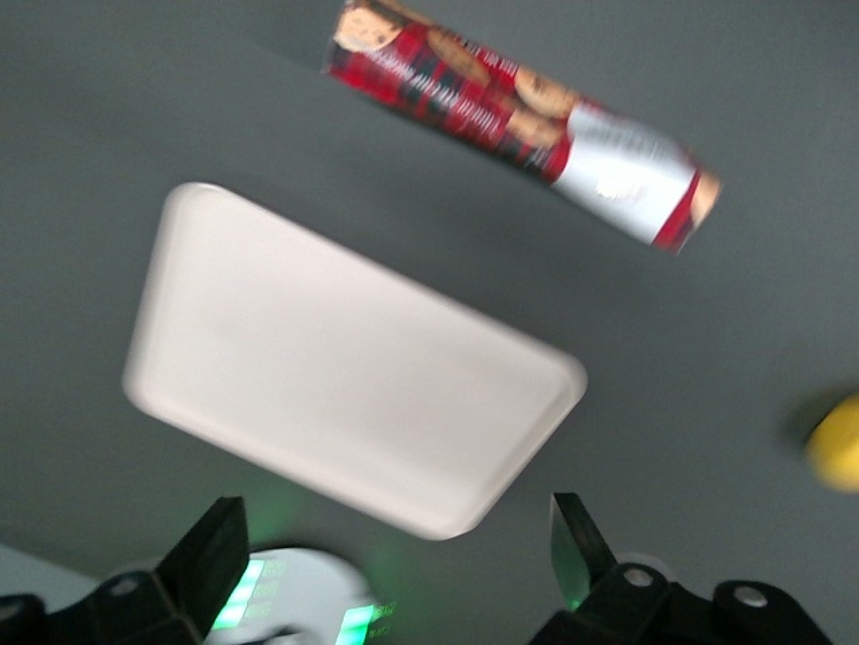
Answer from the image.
Query: Tell me how long the whole tray is, end to end. Roughly is fine. Tell me briefly.
Result: It comes to about 399 mm.
Query: How far back from the lens is the box? Roughly is fine. Tell me briefly.
Result: That's 326 mm.
